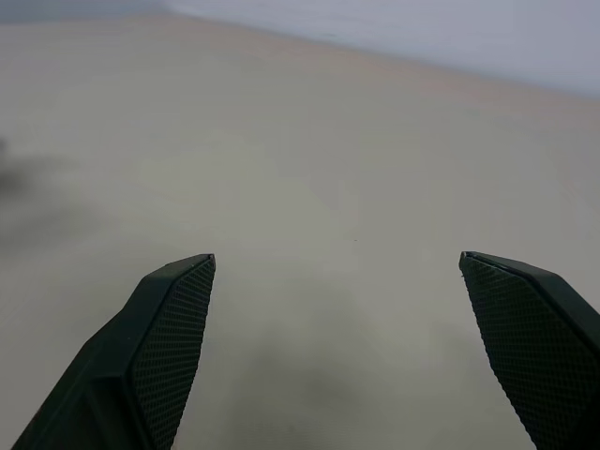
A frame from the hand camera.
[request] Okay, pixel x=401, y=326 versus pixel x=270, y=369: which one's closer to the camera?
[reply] pixel x=270, y=369
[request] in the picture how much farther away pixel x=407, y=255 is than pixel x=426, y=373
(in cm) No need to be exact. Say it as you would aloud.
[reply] six centimetres
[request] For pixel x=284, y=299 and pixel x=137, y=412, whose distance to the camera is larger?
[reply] pixel x=284, y=299
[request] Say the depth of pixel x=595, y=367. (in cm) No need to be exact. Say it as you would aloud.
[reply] six centimetres
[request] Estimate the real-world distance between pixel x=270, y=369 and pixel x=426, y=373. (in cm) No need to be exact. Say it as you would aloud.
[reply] six centimetres
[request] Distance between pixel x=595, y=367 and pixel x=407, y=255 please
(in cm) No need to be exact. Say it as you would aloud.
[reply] fifteen centimetres
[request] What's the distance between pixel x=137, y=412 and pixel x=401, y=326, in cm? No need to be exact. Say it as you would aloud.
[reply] thirteen centimetres
